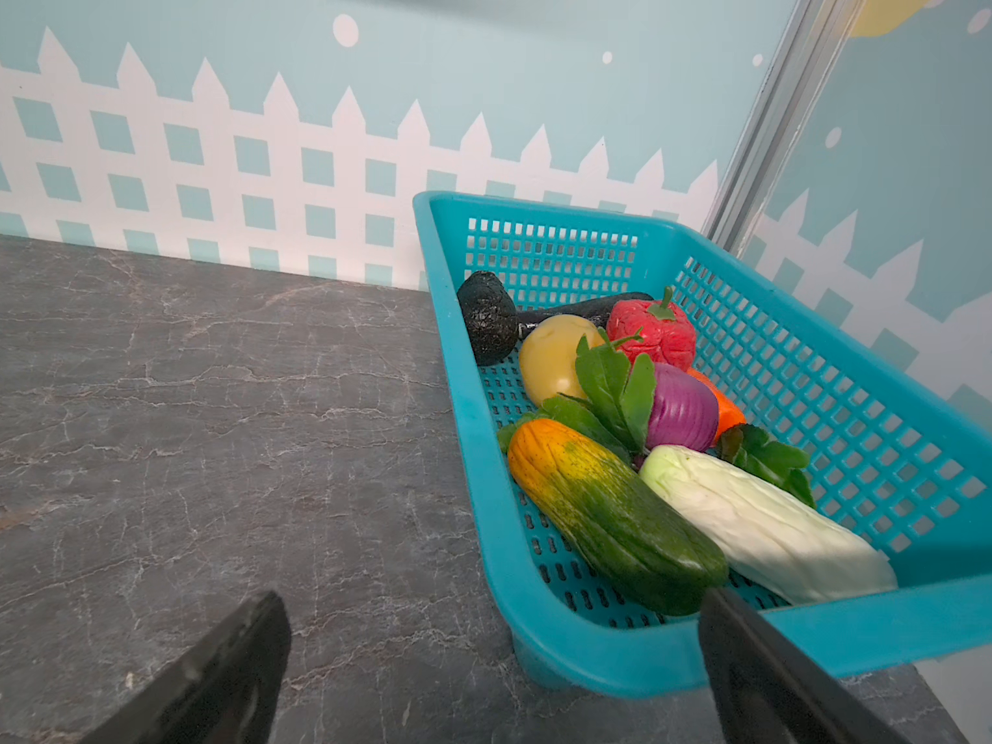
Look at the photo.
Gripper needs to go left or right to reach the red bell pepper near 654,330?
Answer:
Confirmed: right.
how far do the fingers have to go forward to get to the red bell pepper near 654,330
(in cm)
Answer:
Still 23.5cm.
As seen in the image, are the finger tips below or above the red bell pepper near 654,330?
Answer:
In the image, the finger tips are below the red bell pepper near 654,330.
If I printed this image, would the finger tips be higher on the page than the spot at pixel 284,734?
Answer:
Yes.
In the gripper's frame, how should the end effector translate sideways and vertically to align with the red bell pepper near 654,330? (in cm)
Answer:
It's 12.1cm to the right and 3.0cm down.
